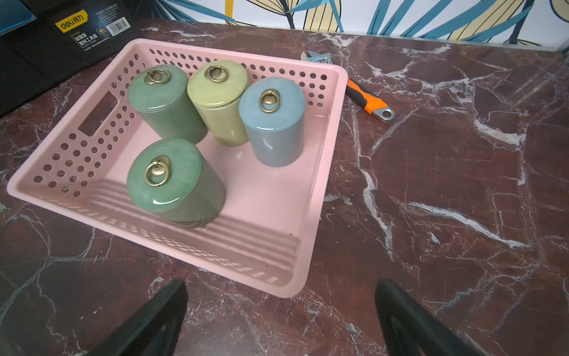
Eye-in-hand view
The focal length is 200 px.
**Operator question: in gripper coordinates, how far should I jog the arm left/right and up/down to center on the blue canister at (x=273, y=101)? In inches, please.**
left: 0.3 and up: 2.2

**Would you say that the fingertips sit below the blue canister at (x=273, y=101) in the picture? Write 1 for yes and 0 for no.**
1

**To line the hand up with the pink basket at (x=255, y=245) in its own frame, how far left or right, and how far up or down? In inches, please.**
left: 1.2 and down: 4.0

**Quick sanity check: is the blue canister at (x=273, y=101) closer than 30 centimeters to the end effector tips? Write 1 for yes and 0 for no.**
1

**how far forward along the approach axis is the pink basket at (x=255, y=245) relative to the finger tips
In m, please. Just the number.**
0.128

